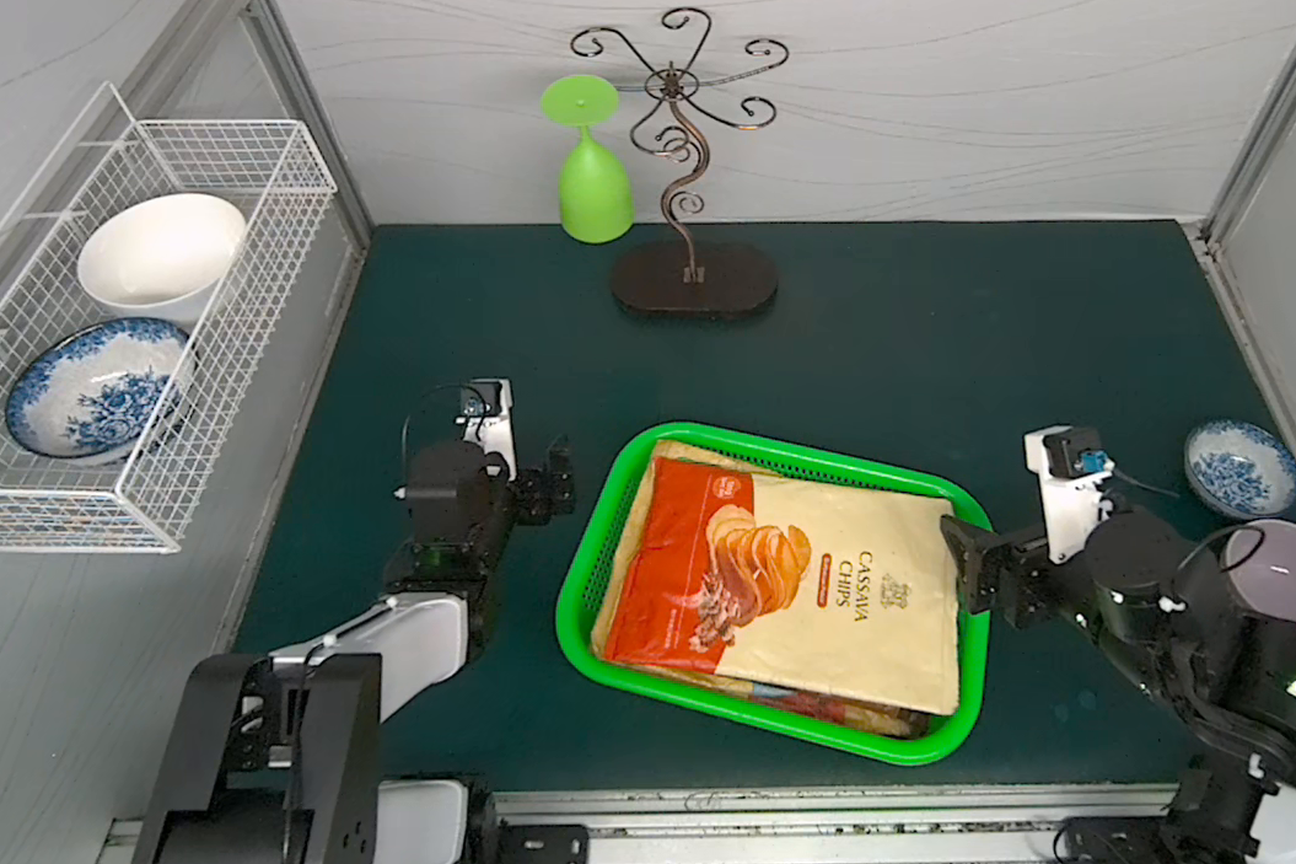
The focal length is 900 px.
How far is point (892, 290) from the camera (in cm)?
119.2
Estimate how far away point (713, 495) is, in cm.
83.8
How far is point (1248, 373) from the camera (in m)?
1.107
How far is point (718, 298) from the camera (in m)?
1.151
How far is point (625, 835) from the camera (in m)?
0.781
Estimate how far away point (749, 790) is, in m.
0.815
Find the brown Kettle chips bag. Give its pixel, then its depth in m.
(856, 715), 0.786 m
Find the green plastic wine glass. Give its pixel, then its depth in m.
(593, 214), 0.987 m
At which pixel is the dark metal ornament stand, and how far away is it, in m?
(655, 280), 1.171 m
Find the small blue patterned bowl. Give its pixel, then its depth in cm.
(1245, 470), 99.3 cm
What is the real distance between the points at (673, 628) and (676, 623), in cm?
0.5
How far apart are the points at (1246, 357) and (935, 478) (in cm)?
51.6
